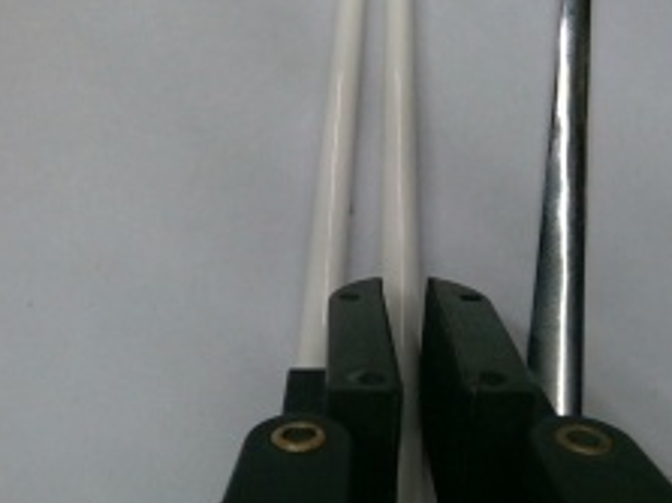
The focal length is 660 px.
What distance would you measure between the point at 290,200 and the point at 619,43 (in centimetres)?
7.4

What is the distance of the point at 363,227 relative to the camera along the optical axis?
0.352ft

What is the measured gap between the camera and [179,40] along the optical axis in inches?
5.38

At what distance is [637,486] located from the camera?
6.0 cm

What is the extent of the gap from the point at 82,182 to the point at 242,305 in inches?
1.58

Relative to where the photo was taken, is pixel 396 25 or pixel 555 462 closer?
pixel 555 462

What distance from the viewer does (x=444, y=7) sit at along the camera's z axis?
0.452 feet

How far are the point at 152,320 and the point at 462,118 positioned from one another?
6.9cm

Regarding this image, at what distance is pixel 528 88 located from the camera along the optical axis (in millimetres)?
130

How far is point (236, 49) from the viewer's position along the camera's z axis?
13.5cm

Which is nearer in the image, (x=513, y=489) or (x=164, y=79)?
(x=513, y=489)

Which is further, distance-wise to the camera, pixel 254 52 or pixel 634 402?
pixel 254 52

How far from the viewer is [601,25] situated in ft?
0.442

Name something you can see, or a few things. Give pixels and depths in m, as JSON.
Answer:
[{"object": "white chopsticks", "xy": [399, 118], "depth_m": 0.127}]

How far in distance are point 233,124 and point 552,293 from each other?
67 millimetres

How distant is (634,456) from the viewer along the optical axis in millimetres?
64

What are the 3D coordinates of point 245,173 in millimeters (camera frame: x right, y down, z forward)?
(-17, -15, 125)

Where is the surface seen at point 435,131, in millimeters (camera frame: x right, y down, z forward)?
(19, -23, 127)
